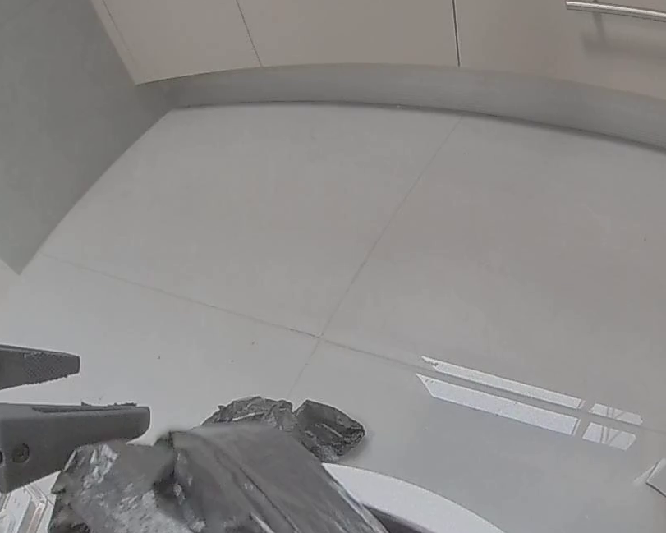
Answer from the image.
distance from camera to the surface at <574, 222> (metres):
0.478
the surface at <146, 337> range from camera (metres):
0.598
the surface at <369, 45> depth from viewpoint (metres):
0.650
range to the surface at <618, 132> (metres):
0.557
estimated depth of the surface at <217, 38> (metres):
0.794
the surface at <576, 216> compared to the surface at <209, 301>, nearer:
surface at <576, 216>
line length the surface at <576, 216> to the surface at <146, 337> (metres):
0.589
